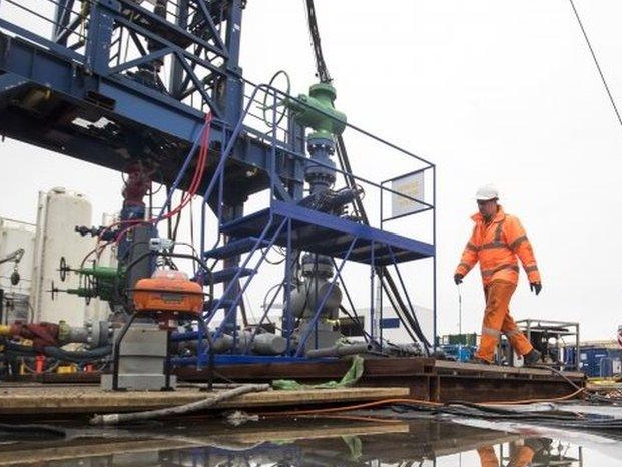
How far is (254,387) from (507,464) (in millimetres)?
2097

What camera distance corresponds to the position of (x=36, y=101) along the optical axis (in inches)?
346

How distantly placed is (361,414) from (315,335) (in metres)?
2.37

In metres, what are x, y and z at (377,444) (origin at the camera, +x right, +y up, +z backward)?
(0.32, -1.01, -3.01)

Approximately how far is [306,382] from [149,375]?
1832 millimetres

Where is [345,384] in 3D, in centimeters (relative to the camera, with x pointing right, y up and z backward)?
(29, -125, -524)

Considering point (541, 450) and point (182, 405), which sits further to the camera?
point (182, 405)

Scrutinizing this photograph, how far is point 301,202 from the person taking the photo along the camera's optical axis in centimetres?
821

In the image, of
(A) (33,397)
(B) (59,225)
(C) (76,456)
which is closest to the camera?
(C) (76,456)

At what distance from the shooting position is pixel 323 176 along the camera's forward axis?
27.3 feet

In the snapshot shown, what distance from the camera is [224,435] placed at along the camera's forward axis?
3276 mm

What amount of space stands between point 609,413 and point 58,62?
26.2ft

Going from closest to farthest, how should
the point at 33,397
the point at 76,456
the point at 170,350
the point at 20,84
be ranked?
the point at 76,456 < the point at 33,397 < the point at 170,350 < the point at 20,84

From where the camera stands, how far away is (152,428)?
3.54 metres

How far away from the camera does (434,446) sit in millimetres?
2923

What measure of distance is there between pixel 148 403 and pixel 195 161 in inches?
291

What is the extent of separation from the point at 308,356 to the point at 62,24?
22.6ft

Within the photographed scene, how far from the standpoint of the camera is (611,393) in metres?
7.04

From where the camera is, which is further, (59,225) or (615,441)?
(59,225)

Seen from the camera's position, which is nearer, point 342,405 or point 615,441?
point 615,441

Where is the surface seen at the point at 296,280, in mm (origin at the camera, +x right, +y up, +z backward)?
(-159, -557, -7611)

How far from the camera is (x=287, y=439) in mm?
3159

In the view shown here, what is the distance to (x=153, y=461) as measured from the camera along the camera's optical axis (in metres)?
2.48
